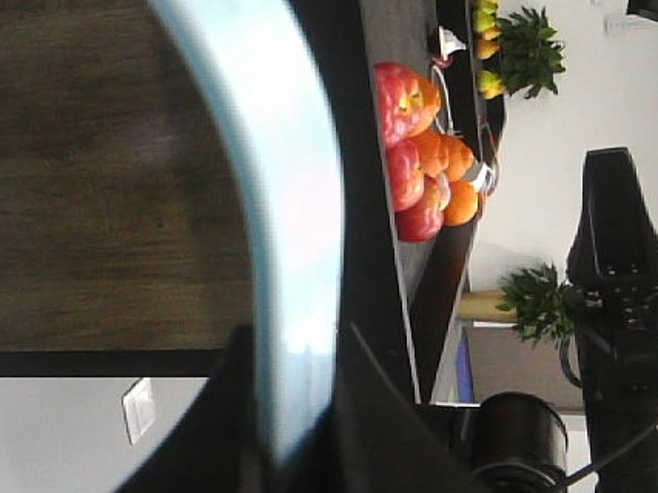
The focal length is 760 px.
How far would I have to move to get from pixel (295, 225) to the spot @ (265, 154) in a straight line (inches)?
around 0.3 inches
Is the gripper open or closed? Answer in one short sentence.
It's hard to tell, because the gripper area is dark and blurry.
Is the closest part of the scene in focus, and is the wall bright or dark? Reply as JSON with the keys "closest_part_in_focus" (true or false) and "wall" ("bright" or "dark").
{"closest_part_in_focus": false, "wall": "bright"}
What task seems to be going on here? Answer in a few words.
Unclear, maybe handling something near the camera
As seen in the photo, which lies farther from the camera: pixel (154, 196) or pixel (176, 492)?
pixel (154, 196)
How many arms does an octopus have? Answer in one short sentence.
An octopus has eight arms.
